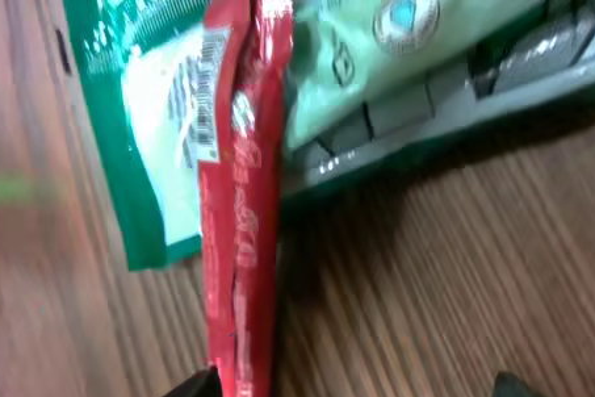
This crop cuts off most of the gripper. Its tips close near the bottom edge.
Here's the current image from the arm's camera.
Quick one: fingertip distance to the slim red wrapper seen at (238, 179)? 0.056 m
Give the along-axis distance from the fingertip plane to the pale green packet seen at (369, 41). 0.017 m
Which direction along the image's vertical axis must the gripper shift to point at the pale green packet seen at (369, 41)? up
How big is the sideways gap from the hand to the pale green packet seen at (369, 41), and which way? 0.003 m right
